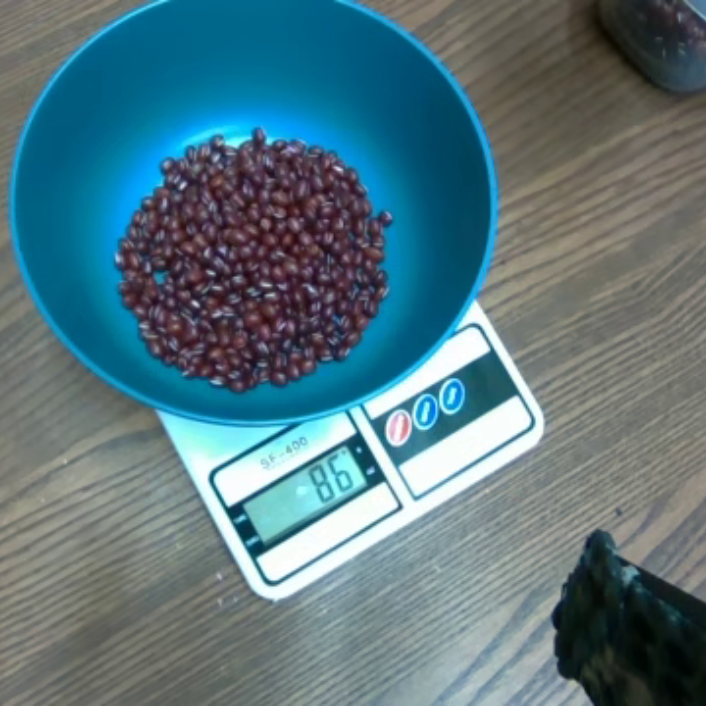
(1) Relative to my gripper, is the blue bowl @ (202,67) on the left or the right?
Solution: left
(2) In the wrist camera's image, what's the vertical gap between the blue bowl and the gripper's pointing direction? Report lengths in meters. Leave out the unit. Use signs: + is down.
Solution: -0.063
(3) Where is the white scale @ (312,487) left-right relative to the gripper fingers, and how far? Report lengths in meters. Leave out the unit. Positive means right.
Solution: 0.018
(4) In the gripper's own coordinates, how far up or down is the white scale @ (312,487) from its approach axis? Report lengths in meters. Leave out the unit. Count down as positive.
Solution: 0.102
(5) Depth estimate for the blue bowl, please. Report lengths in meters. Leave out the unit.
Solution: 0.267
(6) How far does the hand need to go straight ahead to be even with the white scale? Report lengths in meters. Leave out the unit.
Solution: 0.154
